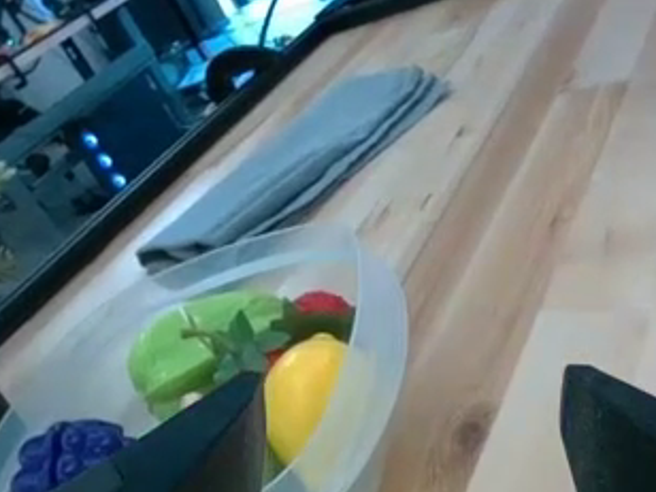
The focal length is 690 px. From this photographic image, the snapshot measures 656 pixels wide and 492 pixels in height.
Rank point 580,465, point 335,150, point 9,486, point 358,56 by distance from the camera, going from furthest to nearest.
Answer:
point 358,56, point 335,150, point 9,486, point 580,465

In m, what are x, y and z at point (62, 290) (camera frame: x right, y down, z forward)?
(-0.212, 0.036, 0.556)

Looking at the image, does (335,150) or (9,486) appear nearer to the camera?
(9,486)

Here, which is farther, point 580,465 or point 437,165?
point 437,165

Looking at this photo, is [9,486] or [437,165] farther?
[437,165]

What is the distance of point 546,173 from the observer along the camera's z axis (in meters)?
0.368

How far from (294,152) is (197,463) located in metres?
0.465

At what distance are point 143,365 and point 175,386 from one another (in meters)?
0.021

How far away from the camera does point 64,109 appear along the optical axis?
3.369 metres

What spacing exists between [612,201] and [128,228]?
0.415m

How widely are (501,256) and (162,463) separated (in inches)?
10.80

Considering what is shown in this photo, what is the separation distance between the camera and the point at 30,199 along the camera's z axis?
342.5cm

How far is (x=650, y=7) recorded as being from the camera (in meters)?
0.486

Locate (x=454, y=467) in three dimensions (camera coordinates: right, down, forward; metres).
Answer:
(0.044, 0.078, 0.237)

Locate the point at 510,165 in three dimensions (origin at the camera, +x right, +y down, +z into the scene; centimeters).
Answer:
(10.4, -4.6, 39.4)

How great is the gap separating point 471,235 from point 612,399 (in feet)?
0.877

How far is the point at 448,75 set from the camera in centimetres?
55.6

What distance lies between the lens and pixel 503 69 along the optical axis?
0.513 m

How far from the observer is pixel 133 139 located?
348.4 cm

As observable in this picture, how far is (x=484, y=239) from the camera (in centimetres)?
34.4

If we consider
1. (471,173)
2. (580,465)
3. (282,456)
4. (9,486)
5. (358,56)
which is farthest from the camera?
(358,56)

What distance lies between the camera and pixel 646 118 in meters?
0.369

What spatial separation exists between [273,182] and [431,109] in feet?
0.427
